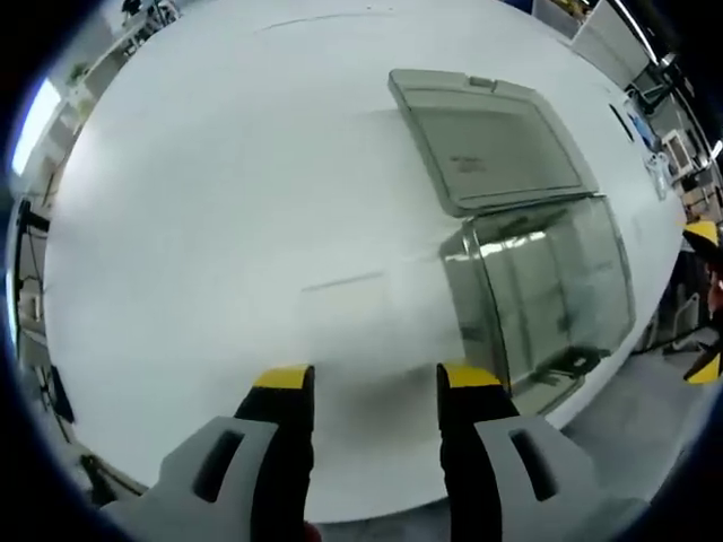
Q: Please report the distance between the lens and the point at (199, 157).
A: Roughly 5.8 inches from the viewpoint.
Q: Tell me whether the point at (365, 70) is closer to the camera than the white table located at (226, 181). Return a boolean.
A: False
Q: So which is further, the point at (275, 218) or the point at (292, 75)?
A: The farther one is the point at (292, 75).
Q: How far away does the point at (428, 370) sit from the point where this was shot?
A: Approximately 5.2 inches.
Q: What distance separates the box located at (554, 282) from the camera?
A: That's 5.9 inches.
